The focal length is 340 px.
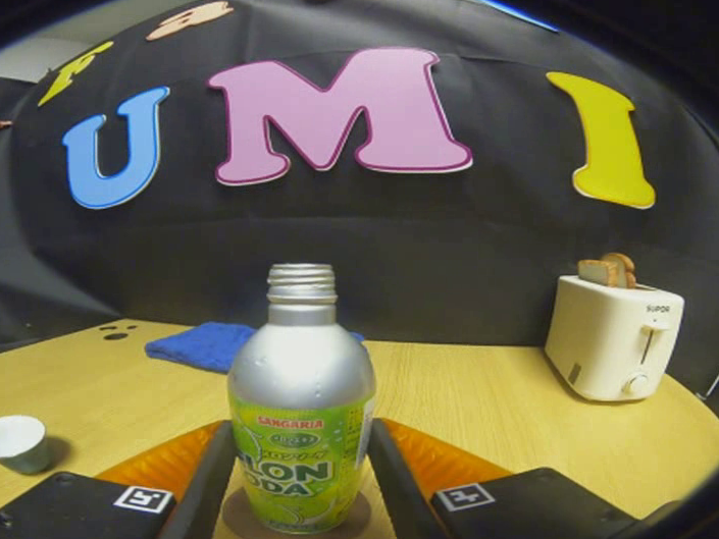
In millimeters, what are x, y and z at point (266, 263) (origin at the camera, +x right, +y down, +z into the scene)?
(-144, -14, 518)

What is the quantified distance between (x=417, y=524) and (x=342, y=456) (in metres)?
0.051

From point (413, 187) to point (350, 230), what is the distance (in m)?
0.118

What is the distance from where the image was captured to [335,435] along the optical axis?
0.106 meters

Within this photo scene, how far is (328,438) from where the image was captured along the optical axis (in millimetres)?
105

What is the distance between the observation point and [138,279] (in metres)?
0.545

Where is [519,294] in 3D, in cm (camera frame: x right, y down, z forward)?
(25.2, 3.2, 48.3)

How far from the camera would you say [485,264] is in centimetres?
48.1

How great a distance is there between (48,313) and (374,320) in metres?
0.674

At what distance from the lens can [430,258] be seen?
0.489 m

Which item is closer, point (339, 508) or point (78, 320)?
point (339, 508)

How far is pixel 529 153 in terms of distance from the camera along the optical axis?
0.439 m

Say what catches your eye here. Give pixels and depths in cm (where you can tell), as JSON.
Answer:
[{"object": "white toaster", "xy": [614, 334]}, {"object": "round brown coaster", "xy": [350, 526], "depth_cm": 12.7}, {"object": "teacup", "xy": [11, 440]}]

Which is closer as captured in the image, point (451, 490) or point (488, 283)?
point (451, 490)

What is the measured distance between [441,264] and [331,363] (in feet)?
1.321

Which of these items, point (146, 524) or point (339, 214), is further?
point (339, 214)

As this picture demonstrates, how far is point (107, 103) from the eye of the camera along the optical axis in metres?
0.465

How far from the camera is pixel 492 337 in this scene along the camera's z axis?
1.640 ft
